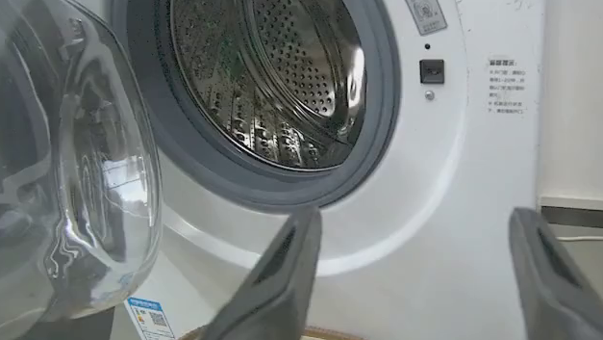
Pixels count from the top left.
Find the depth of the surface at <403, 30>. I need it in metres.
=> roughly 0.413 m
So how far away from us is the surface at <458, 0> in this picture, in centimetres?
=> roughly 36.1 cm
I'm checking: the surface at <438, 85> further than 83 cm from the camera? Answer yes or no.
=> no
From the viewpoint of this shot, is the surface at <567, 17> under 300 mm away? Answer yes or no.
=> no
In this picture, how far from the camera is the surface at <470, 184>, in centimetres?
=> roughly 42.2 cm
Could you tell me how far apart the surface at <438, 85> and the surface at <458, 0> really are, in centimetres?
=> roughly 8.0 cm
